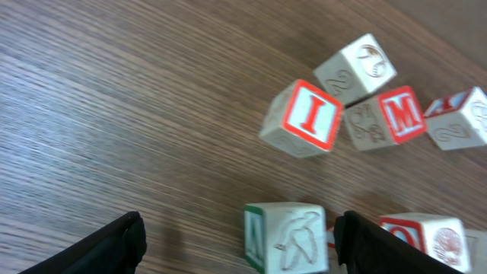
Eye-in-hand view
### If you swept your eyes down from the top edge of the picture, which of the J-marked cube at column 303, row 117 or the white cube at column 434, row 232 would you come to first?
the J-marked cube

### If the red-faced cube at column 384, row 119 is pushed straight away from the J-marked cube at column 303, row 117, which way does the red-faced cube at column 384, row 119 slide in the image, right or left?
right

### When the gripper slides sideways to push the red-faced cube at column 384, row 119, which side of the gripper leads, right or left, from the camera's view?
right

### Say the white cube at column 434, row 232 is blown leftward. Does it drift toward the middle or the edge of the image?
the middle

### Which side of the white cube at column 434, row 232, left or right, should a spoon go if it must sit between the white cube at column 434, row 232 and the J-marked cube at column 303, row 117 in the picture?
left

